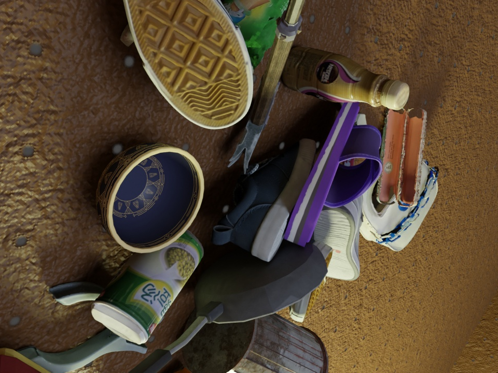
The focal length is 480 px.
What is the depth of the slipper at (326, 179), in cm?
65.3
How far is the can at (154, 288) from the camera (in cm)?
51.7
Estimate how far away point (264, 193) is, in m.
0.586
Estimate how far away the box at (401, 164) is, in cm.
87.8
